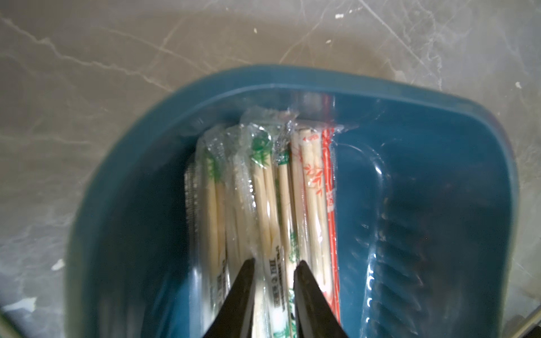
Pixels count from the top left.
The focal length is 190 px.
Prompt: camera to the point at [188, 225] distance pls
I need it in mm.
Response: The camera sees the point at [188, 225] at a depth of 92 millimeters.

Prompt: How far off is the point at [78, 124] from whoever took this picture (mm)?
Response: Along the camera's viewing axis, the point at [78, 124] is 88 millimeters out.

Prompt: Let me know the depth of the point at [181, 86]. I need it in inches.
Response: In camera coordinates, the point at [181, 86] has a depth of 3.9 inches.

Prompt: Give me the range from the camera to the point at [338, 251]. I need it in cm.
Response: Looking through the camera, the point at [338, 251] is about 13.5 centimeters away.

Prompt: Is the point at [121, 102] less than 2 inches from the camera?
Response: no

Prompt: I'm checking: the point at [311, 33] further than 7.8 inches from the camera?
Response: no

